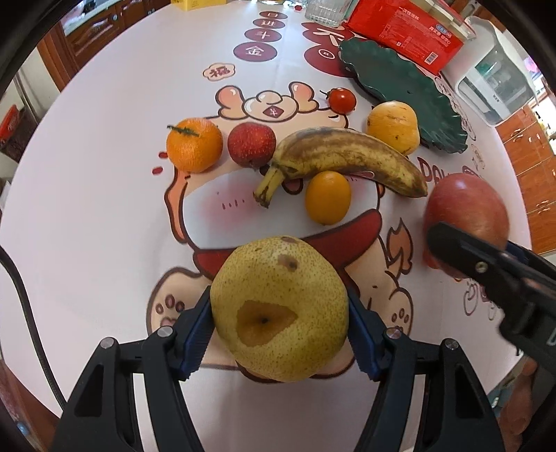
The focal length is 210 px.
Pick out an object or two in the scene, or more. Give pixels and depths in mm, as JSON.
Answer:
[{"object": "red lychee-like fruit", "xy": [251, 143], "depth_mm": 125}, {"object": "spotted banana", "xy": [343, 156], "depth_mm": 138}, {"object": "mandarin", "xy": [194, 145], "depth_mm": 118}, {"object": "small orange fruit", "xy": [327, 197], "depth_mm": 132}, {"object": "cherry tomato", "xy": [342, 100], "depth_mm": 168}, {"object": "yellow pear", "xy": [278, 314], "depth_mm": 81}]

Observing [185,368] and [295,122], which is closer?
[185,368]

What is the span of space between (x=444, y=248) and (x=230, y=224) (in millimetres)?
130

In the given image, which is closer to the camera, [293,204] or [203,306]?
[203,306]

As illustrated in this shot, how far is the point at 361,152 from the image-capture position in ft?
0.455

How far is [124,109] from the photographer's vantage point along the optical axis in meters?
0.148

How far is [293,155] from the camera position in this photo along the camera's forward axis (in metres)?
0.132

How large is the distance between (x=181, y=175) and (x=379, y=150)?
150mm

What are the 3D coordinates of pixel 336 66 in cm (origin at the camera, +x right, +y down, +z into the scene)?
(8.1, -23.0, 21.5)

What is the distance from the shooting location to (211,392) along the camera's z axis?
11.3 cm

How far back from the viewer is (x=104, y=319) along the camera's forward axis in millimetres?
109

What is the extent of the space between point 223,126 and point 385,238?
165 millimetres

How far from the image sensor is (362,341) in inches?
2.92

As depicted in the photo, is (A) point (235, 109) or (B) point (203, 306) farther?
(A) point (235, 109)

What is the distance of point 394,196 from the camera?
0.574 feet

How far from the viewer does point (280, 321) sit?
0.080 meters

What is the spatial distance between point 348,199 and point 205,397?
0.169 m

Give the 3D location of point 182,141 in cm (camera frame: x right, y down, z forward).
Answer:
(-5.9, -5.9, 11.6)
